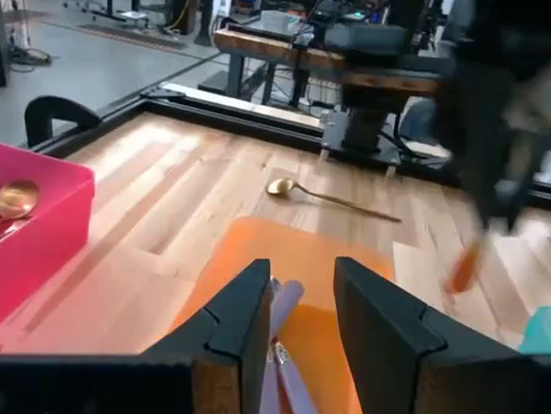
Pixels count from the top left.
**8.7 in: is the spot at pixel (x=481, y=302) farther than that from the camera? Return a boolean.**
True

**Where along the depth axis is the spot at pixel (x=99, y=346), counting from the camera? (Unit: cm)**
26.5 cm

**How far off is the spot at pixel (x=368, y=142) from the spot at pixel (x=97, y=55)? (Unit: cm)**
424.7 cm

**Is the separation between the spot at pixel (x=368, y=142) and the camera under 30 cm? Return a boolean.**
False

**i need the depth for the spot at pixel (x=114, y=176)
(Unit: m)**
0.460 m

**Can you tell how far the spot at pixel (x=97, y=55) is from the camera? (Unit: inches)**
159.2 in

